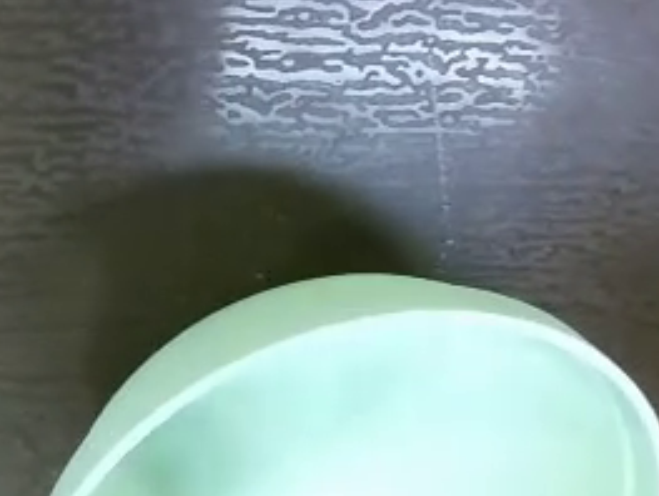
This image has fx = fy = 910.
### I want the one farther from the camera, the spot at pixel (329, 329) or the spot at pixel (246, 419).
The more distant is the spot at pixel (246, 419).

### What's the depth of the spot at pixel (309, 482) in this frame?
It's roughly 17.0 centimeters from the lens.

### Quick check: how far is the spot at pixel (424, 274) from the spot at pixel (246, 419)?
The distance is about 4.7 centimeters.

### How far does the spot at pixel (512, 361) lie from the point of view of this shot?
Looks like 15.7 centimeters.

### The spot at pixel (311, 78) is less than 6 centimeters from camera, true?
nope

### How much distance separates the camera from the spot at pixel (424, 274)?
18.3 centimeters from the camera.

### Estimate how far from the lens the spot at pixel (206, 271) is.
I'd say 16.9 centimeters.

